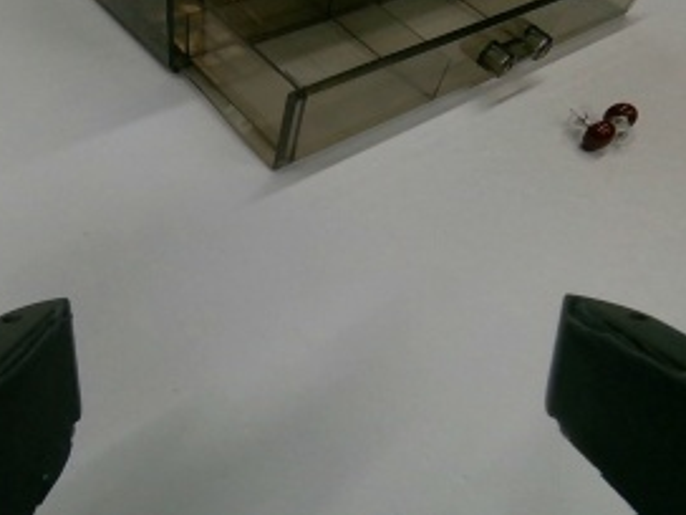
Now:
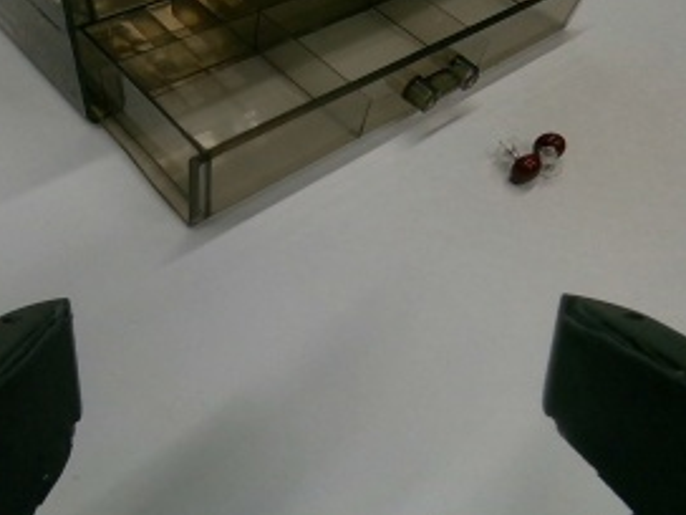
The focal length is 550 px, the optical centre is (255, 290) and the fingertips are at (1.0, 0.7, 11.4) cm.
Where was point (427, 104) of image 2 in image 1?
[502, 69]
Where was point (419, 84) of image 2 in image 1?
[496, 48]
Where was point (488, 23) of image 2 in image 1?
out of view
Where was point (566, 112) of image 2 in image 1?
[632, 89]
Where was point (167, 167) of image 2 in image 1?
[250, 114]
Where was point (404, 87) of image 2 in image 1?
[480, 51]
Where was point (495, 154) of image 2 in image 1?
[566, 123]
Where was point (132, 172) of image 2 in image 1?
[214, 118]
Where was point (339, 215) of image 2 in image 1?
[416, 169]
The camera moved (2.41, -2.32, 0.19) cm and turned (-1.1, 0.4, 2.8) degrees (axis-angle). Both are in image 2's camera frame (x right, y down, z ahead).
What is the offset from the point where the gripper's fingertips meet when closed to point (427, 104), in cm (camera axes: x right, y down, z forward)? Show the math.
In image 1: (502, 69)
Lens distortion: small
Corrected for the turn = (502, 69) rotated by (1.1, -0.4, -2.8) degrees = (488, 46)
Disparity in x = 488 - 427 = 61 px
Pixels from centre = 488 - 255 = 233 px
Depth = (focal length · move right - pixels from centre · move ahead) / disparity = (550 · 2.41 - 233 · 0.19) / 61 = (1325.5 - 44.27) / 61 = 1281.23 / 61 = 21.0 cm
Right of the camera = (x - centre x) · depth / focal length = (427 - 255) · 21.0 / 550 = 6.6 cm
Down from the camera = (y - centre y) · depth / focal length = (104 - 290) · 21.0 / 550 = -7.1 cm
Offset = (right, down, depth) - fingertips = (6.6, -7.1, 21.0) - (1.0, 0.7, 11.4) = (5.6, -7.8, 9.6) cm
Would the fingertips close on that exact spot? no
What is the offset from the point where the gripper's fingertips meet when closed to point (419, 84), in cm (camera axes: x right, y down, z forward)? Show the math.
In image 1: (496, 48)
Lens distortion: small
Corrected for the turn = (496, 48) rotated by (1.1, -0.4, -2.8) degrees = (481, 25)
Disparity in x = 481 - 419 = 62 px
Pixels from centre = 481 - 255 = 226 px
Depth = (focal length · move right - pixels from centre · move ahead) / disparity = (550 · 2.41 - 226 · 0.19) / 62 = (1325.5 - 42.94) / 62 = 1282.56 / 62 = 20.7 cm
Right of the camera = (x - centre x) · depth / focal length = (419 - 255) · 20.7 / 550 = 6.2 cm
Down from the camera = (y - centre y) · depth / focal length = (84 - 290) · 20.7 / 550 = -7.8 cm
Offset = (right, down, depth) - fingertips = (6.2, -7.8, 20.7) - (1.0, 0.7, 11.4) = (5.2, -8.5, 9.3) cm
Would the fingertips close on that exact spot? no
